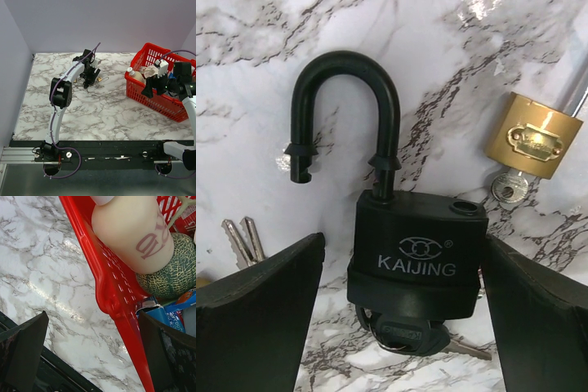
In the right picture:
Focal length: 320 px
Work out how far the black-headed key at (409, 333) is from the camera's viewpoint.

14.5 cm.

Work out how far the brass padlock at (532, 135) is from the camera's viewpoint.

11.8 cm.

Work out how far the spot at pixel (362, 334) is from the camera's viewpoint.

18.1 cm.

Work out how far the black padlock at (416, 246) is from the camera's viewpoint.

12.2 cm.

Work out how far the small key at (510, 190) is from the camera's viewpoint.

13.9 cm.

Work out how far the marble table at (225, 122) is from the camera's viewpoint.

13.3 cm.

